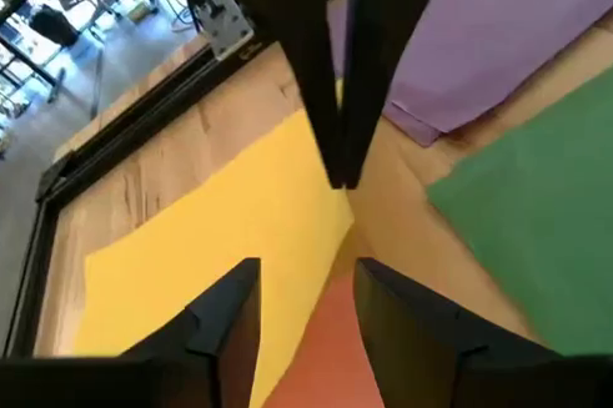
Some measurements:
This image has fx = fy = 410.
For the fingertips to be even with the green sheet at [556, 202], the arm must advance 9 cm.
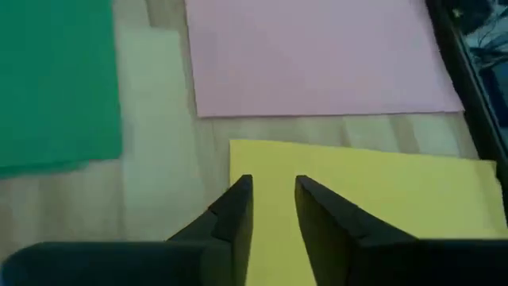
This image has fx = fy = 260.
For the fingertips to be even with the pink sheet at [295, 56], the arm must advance 14 cm.
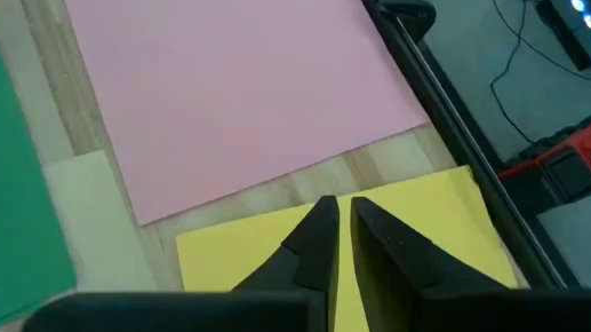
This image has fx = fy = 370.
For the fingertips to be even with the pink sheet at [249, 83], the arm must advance 25 cm.
